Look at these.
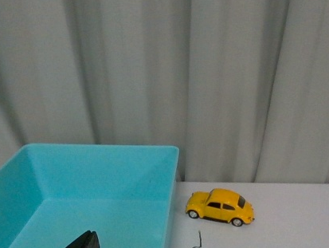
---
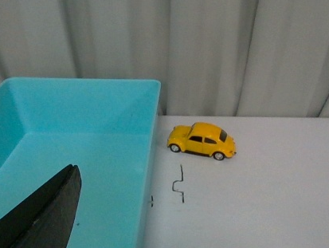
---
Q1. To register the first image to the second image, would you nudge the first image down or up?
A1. up

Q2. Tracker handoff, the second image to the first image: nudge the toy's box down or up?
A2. down

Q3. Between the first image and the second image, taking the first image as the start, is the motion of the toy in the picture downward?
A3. no

